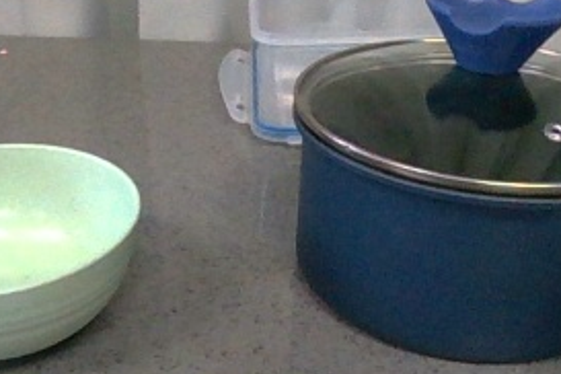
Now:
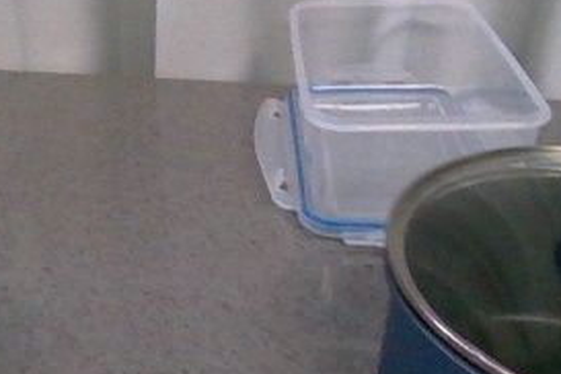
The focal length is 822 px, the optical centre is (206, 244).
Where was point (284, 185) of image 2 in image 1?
[240, 106]
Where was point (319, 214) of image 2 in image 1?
[268, 124]
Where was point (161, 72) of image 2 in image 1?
[144, 35]
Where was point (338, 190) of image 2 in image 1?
[282, 101]
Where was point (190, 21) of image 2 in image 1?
out of view
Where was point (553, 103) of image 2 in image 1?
hidden
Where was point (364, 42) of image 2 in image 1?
[321, 3]
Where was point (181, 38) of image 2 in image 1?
[161, 2]
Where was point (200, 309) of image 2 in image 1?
[163, 190]
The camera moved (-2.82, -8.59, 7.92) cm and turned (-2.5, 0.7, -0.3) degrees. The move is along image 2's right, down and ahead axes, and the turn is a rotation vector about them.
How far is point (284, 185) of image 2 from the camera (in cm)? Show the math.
Match in image 1: (240, 106)
Lens distortion: small
Without the rotation = (240, 106) rotated by (2.5, -0.7, 0.3) degrees = (231, 69)
Disparity in y = 69 − 185 = -116 px
Pixels from centre = 69 − 244 = -175 px
Depth = (focal length × move down − pixels from centre × move ahead) / disparity = (822 × (-8.59) − (-175) × 7.92) / (-116) = (-7060.98 − (-1386)) / (-116) = -5674.98 / (-116) = 48.9 cm
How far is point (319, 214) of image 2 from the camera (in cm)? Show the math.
Match in image 1: (268, 124)
Lens distortion: small
Without the rotation = (268, 124) rotated by (2.5, -0.7, 0.3) degrees = (259, 88)
Disparity in y = 88 − 214 = -126 px
Pixels from centre = 88 − 244 = -156 px
Depth = (focal length × move down − pixels from centre × move ahead) / disparity = (822 × (-8.59) − (-156) × 7.92) / (-126) = (-7060.98 − (-1235.52)) / (-126) = -5825.46 / (-126) = 46.2 cm
